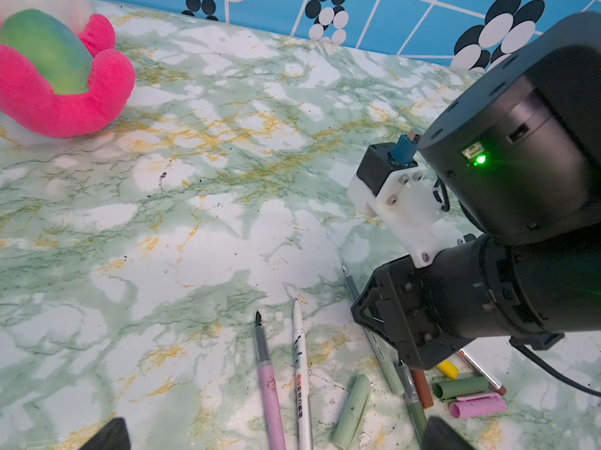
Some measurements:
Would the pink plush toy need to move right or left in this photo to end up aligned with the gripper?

Right.

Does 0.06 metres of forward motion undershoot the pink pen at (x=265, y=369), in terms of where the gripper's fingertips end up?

Yes.

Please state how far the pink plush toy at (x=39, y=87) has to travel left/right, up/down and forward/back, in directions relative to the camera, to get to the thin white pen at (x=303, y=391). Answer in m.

0.20 metres to the right; 0.22 metres down; 0.01 metres forward.

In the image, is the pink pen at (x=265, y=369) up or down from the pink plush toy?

Down.

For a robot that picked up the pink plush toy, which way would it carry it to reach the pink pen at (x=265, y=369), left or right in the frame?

Right.

